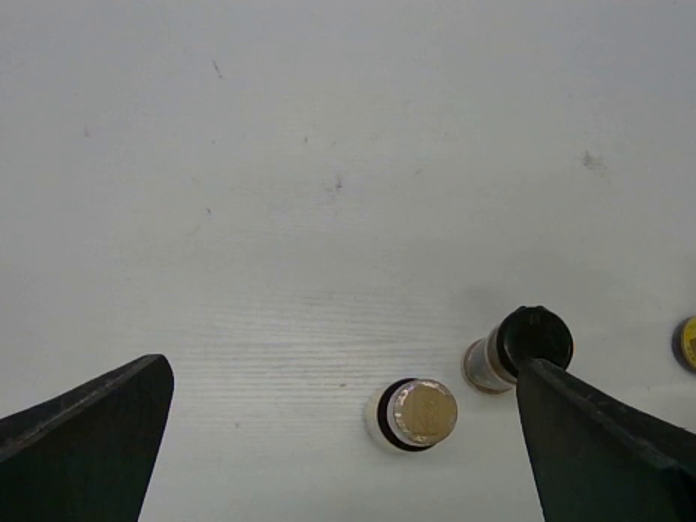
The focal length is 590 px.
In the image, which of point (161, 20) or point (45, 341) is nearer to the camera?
point (45, 341)

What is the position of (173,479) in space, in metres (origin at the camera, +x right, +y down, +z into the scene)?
(-0.114, 0.142, 0.374)

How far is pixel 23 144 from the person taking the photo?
0.442 m

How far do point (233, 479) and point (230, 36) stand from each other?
12.98 inches

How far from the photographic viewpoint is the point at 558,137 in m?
0.447

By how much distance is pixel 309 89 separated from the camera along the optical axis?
457 mm

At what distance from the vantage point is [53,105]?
451mm

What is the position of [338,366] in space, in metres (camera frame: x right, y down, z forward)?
(-0.006, 0.072, 0.396)

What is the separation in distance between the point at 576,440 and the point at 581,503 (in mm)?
11

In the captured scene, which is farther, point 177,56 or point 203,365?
point 177,56

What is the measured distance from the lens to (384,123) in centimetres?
44.9

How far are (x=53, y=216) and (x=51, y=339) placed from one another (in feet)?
0.292

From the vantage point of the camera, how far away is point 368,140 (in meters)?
0.445

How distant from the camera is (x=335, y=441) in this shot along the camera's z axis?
382 mm

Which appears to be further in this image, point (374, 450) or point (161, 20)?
point (161, 20)

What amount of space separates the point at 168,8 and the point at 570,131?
0.327 m

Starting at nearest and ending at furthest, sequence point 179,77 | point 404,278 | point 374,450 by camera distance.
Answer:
point 374,450
point 404,278
point 179,77

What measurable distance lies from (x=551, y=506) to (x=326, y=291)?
0.979ft

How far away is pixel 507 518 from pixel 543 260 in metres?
0.180

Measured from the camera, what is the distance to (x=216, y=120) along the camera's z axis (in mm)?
448

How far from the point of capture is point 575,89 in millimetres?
459

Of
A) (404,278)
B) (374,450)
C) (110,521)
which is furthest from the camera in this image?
(404,278)

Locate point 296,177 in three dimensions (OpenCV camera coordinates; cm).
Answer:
(-3.7, -6.0, 43.5)
